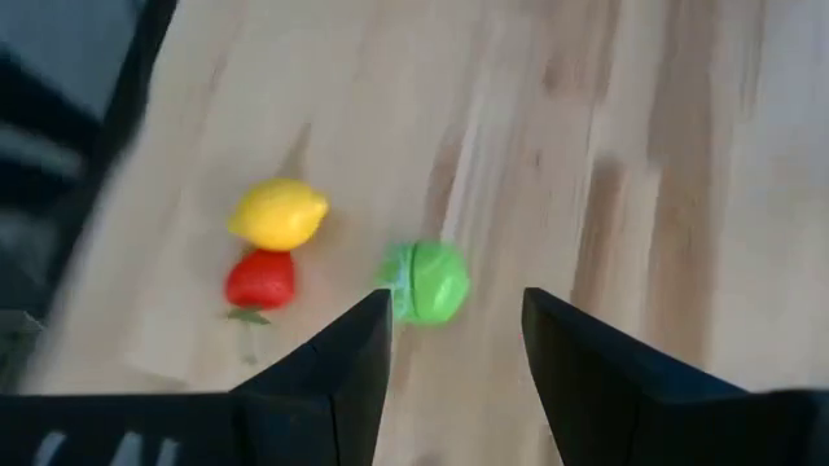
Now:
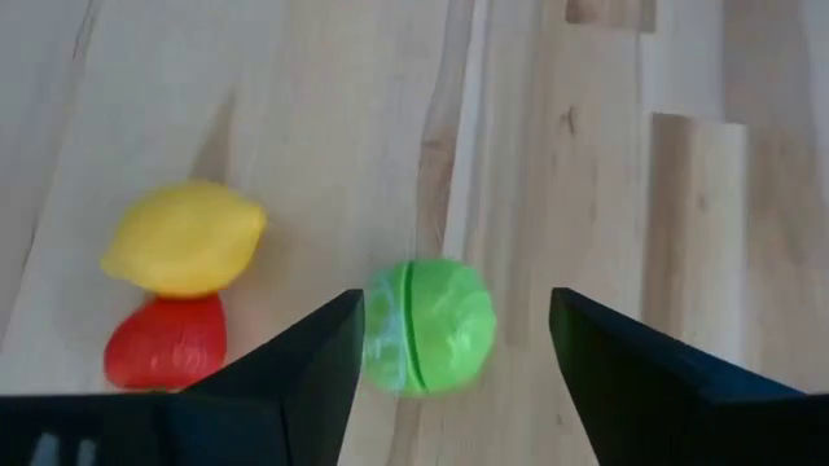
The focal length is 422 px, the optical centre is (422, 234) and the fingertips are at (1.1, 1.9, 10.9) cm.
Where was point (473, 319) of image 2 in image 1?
[452, 278]
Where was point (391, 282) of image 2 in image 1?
[403, 251]
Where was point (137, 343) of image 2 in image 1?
[247, 276]
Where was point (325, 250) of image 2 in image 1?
[363, 228]
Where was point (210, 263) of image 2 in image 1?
[292, 232]
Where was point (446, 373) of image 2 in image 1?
[433, 311]
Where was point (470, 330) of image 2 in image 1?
[450, 285]
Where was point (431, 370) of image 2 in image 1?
[423, 307]
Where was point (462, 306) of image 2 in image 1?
[446, 270]
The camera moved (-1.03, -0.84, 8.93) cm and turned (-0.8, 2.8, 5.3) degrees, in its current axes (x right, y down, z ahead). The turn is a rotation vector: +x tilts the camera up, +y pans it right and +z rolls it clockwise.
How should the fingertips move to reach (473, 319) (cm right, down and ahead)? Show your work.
Same point in image 1: (452, 278)
Lens distortion: small
With the camera's turn undone = (452, 278) rotated by (0.8, -2.8, -5.3) degrees = (435, 270)
Parallax in y = 270 − 319 = -49 px
Pixels from centre = 270 − 234 = 36 px
Depth = (focal length × move down − pixels from centre × move ahead) ÷ parallax = (422 × (-0.84) − 36 × 8.93) ÷ (-49) = (-354.48 − 321.48) ÷ (-49) = -675.96 ÷ (-49) = 13.8 cm
Right of the camera = (x − centre x) × depth ÷ focal length = (473 − 422) × 13.8 ÷ 422 = 1.7 cm
Down from the camera = (y − centre y) × depth ÷ focal length = (319 − 234) × 13.8 ÷ 422 = 2.8 cm
From the fingertips = (right, down, depth) − fingertips = (1.7, 2.8, 13.8) − (1.1, 1.9, 10.9) = (0.6, 0.9, 2.9) cm
If I closed now, would that point be between the fingertips? no
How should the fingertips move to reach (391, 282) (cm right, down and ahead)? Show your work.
Same point in image 1: (403, 251)
Lens distortion: small
With the camera's turn undone = (403, 251) rotated by (0.8, -2.8, -5.3) degrees = (384, 248)
Parallax in y = 248 − 282 = -34 px
Pixels from centre = 248 − 234 = 14 px
Depth = (focal length × move down − pixels from centre × move ahead) ÷ parallax = (422 × (-0.84) − 14 × 8.93) ÷ (-34) = (-354.48 − 125.02) ÷ (-34) = -479.5 ÷ (-34) = 14.1 cm
Right of the camera = (x − centre x) × depth ÷ focal length = (391 − 422) × 14.1 ÷ 422 = -1.0 cm
Down from the camera = (y − centre y) × depth ÷ focal length = (282 − 234) × 14.1 ÷ 422 = 1.6 cm
From the fingertips = (right, down, depth) − fingertips = (-1.0, 1.6, 14.1) − (1.1, 1.9, 10.9) = (-2.1, -0.3, 3.2) cm
If I closed now, would that point be between the fingertips? no
